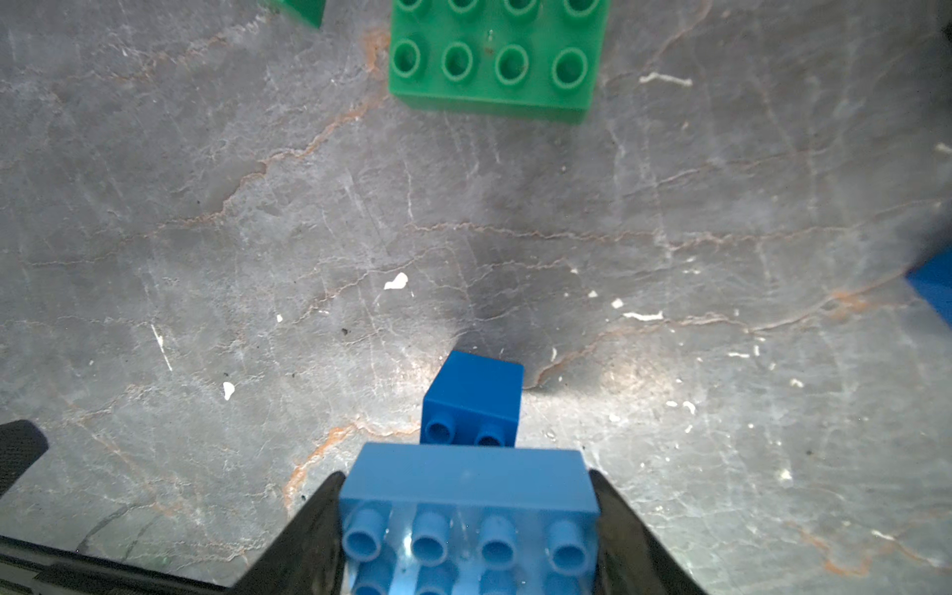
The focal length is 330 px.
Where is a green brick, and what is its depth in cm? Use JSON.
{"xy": [487, 56], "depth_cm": 9.9}
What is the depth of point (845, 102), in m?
0.10
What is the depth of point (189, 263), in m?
0.17
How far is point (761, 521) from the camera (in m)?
0.13
